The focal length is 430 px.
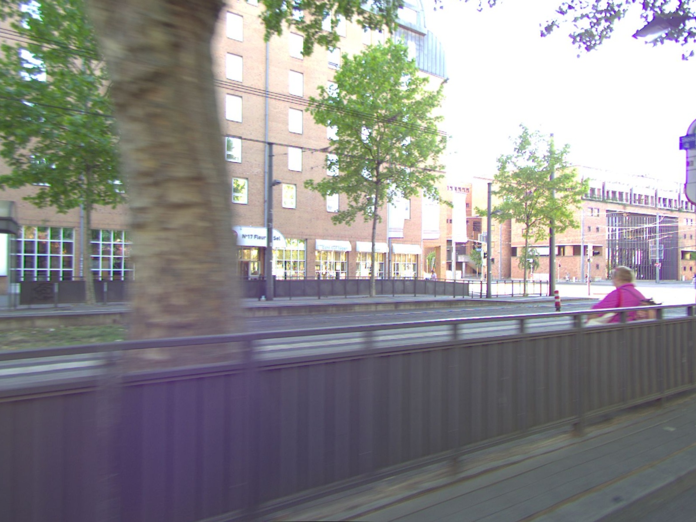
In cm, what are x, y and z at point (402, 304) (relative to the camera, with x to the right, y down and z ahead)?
(217, 168, 1746)

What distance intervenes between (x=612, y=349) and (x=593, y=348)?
354 millimetres

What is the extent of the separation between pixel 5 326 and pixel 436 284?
18.6 m

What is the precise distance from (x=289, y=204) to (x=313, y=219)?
231 cm

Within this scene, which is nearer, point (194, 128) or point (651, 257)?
point (194, 128)

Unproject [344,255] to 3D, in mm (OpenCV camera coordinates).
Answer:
(-303, -461, 35204)

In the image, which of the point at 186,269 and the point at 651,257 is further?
the point at 651,257

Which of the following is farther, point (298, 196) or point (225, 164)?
point (298, 196)

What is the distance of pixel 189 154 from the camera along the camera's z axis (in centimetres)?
280

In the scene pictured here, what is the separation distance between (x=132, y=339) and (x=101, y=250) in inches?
1001

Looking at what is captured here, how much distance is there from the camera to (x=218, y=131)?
10.3 ft

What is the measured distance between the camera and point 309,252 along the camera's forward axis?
33.1 metres

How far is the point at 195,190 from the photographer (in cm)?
283

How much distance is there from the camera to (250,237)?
2729 cm

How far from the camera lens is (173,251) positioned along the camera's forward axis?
2.74 meters

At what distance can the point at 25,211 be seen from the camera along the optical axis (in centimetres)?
2273

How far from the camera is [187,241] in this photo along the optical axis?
278 centimetres

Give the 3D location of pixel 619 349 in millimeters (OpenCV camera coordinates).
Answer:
(2501, 784, 4098)

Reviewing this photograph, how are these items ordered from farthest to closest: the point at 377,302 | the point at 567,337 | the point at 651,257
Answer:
the point at 651,257, the point at 377,302, the point at 567,337

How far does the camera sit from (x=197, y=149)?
285 centimetres

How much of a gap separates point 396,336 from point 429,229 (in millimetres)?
26945

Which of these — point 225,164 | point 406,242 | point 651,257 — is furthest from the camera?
point 651,257

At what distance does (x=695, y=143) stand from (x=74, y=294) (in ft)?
52.9
